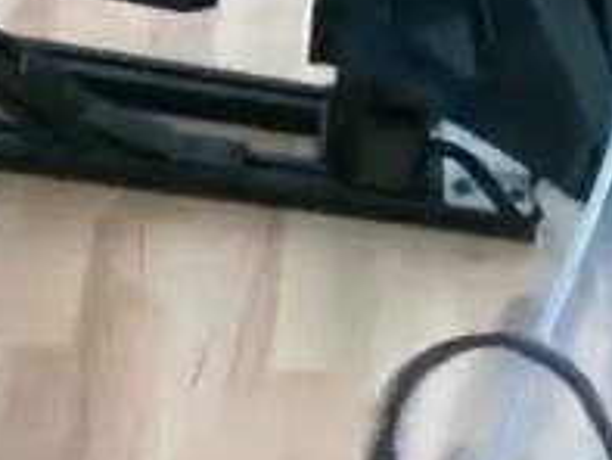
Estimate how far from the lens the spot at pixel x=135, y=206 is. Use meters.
0.523m from the camera.
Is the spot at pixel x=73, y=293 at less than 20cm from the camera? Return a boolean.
false
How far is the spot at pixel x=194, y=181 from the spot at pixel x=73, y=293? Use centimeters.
They're about 8.3cm apart.
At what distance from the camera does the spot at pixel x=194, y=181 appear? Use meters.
Roughly 0.526m.
